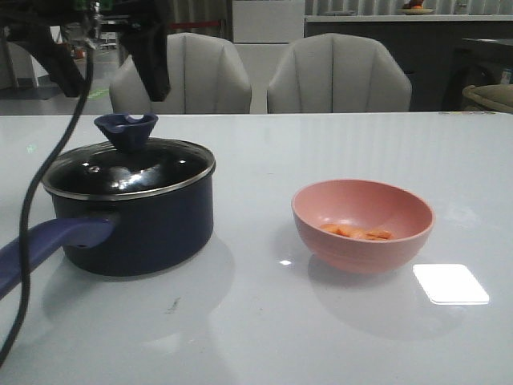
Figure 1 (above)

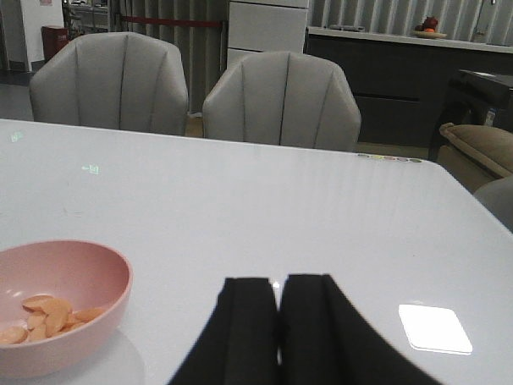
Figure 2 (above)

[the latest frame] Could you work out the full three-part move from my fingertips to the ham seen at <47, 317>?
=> Left by 7.4in, down by 5.9in and forward by 7.6in.
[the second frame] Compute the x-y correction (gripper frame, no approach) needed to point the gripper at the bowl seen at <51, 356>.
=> Left by 5.8in and down by 5.0in.
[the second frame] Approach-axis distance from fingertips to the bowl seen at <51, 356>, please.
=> 4.9in.
